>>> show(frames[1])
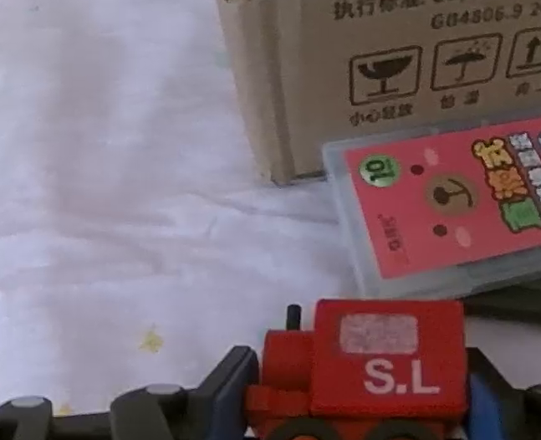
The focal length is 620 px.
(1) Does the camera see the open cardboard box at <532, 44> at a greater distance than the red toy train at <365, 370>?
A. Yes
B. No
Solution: A
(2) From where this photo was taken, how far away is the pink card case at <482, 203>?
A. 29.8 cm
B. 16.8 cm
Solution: B
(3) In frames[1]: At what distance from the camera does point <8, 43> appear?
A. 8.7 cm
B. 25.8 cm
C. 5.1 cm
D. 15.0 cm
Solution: B
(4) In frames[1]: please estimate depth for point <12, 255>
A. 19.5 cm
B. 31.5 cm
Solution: A
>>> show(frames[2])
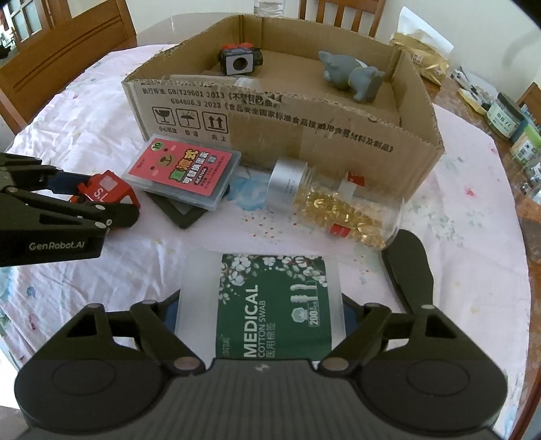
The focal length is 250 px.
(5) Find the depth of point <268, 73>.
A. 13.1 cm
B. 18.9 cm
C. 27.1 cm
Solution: C
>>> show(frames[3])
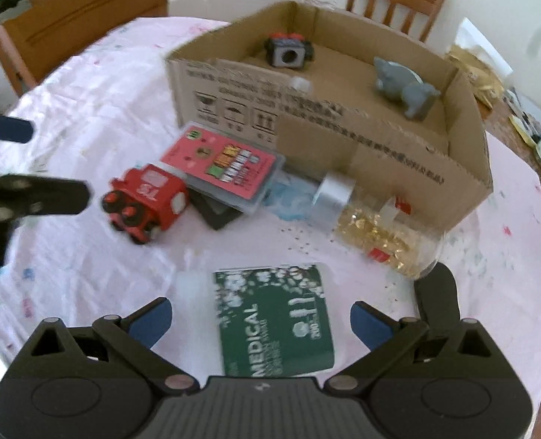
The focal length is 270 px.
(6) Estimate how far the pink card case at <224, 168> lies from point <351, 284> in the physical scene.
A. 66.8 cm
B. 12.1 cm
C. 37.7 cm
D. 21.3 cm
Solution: B
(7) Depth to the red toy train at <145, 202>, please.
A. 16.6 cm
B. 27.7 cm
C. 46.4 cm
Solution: A
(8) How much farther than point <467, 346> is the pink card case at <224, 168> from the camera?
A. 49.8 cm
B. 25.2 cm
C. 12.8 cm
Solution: C
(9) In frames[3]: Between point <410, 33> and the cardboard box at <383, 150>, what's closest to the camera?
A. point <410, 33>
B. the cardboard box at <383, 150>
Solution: B
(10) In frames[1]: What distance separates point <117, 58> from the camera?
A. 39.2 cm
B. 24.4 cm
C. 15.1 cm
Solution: B
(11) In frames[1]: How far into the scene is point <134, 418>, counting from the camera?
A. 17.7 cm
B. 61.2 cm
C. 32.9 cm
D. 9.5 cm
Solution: D
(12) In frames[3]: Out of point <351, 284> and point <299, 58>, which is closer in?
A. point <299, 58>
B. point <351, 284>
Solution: B
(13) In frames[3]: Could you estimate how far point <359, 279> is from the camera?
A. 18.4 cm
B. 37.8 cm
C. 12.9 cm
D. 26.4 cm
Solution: A
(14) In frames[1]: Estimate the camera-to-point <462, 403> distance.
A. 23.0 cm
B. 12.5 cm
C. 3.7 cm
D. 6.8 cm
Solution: B
